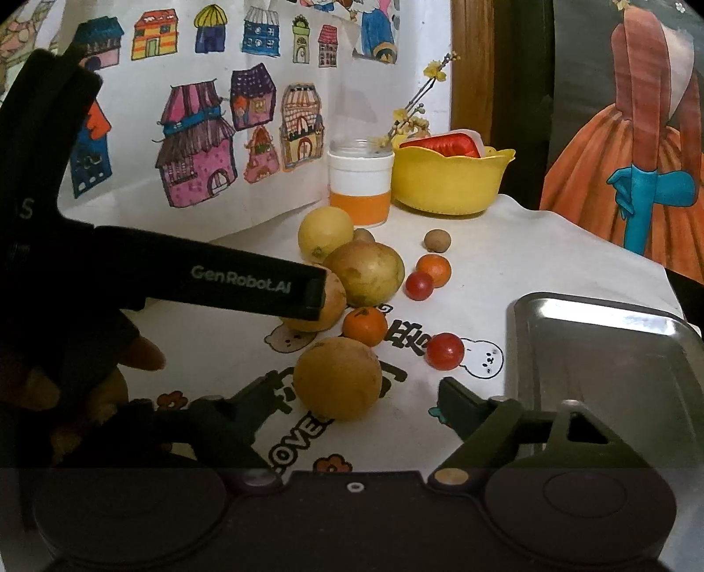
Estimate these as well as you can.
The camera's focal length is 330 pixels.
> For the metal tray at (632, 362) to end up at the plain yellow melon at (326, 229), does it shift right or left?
left
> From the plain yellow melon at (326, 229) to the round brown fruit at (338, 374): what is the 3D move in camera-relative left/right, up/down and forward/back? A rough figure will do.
right by 0.02 m, down by 0.10 m, back by 0.14 m
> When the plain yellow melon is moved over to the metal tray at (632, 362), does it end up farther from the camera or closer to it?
closer
